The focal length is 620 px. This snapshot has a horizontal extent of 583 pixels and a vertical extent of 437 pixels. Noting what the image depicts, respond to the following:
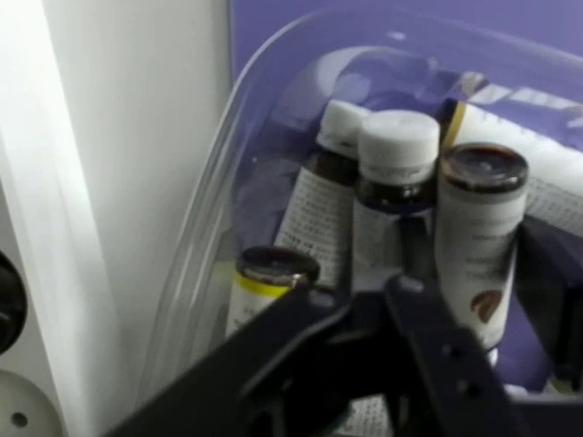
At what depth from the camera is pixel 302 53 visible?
19.8 cm

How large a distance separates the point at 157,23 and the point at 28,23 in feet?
0.128

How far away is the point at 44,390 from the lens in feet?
0.653

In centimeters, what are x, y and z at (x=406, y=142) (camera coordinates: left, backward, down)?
(-2.9, -15.6, -1.9)

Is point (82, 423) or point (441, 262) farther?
point (82, 423)

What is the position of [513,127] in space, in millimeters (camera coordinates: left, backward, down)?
(-66, -178, -27)

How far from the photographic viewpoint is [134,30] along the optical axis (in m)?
0.210

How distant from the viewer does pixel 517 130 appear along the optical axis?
0.178 metres

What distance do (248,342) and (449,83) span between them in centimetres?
11.9

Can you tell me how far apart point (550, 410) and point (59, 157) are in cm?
17.3

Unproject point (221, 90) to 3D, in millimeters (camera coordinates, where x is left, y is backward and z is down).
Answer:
(23, -209, -43)

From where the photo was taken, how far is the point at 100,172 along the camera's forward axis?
0.223 metres

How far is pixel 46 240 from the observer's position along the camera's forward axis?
19.9 centimetres

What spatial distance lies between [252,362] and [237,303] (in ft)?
0.239

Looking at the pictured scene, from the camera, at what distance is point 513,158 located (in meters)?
0.158

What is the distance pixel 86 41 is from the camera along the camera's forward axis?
0.701ft

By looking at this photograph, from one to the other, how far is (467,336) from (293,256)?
81mm

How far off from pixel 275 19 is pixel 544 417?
15.1 cm

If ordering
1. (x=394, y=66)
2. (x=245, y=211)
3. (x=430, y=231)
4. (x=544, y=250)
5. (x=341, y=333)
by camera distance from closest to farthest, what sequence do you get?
(x=341, y=333) → (x=544, y=250) → (x=430, y=231) → (x=394, y=66) → (x=245, y=211)

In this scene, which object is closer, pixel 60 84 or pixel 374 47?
pixel 374 47

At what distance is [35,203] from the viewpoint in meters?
0.197

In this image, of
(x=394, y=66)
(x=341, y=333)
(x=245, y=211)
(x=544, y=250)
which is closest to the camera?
(x=341, y=333)
